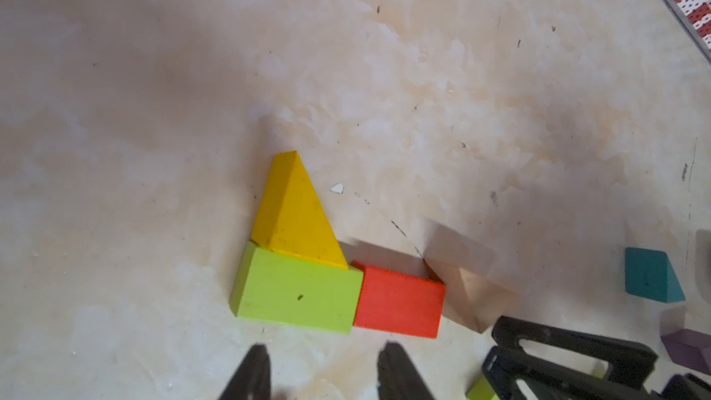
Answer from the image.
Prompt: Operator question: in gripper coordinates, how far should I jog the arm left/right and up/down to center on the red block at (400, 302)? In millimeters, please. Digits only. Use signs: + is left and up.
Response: -42, -61

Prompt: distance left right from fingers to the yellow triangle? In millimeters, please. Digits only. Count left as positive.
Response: +10

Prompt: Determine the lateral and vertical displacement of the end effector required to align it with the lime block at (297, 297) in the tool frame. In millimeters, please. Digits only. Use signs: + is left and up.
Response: +11, -38

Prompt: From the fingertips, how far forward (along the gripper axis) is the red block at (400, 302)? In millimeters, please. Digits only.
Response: 78

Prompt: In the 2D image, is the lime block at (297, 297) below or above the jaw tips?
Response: above

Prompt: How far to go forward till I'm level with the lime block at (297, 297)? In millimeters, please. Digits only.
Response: 59

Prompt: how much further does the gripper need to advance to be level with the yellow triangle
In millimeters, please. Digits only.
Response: 64

